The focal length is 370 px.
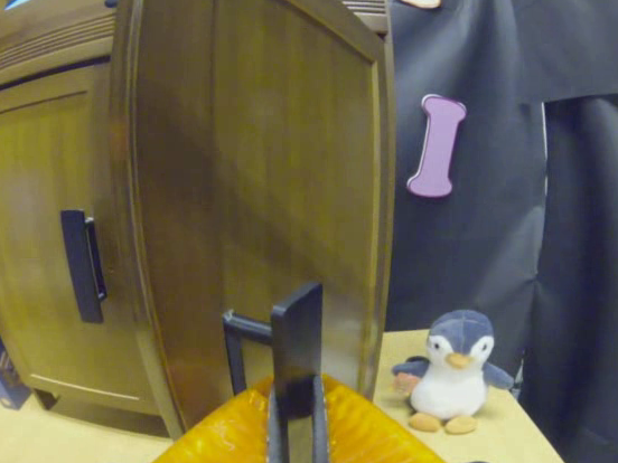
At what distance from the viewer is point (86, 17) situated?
23.4 centimetres

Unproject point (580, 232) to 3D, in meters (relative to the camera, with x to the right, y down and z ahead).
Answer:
(0.588, -0.003, 0.616)

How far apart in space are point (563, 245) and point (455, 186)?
1.035 feet

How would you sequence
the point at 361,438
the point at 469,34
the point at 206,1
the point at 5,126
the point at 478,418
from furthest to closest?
the point at 469,34 → the point at 478,418 → the point at 5,126 → the point at 206,1 → the point at 361,438

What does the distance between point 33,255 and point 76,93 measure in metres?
0.173

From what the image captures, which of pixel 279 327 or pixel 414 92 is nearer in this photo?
pixel 279 327

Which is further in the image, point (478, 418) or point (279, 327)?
point (478, 418)

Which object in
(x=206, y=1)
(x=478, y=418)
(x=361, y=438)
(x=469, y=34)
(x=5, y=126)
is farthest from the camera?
(x=469, y=34)

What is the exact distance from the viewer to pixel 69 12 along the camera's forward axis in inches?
9.08

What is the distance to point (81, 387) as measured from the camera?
30.2 centimetres

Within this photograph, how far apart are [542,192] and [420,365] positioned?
63.3 centimetres

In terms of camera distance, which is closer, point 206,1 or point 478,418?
point 206,1

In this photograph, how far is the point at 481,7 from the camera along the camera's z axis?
0.701 m

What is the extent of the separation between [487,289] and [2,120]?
3.426 ft

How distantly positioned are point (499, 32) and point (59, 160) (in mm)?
999

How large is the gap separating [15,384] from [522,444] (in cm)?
72.5

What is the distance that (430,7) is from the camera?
28.18 inches

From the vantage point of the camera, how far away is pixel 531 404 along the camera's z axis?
2.454 ft

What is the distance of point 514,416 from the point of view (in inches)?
16.28

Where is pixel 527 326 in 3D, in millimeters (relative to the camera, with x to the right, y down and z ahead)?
(616, 294, 842)

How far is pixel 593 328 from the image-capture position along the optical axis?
55.3 cm

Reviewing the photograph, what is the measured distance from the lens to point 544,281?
2.512 ft

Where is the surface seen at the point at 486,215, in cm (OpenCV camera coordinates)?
(44.6, -4.8, 82.7)
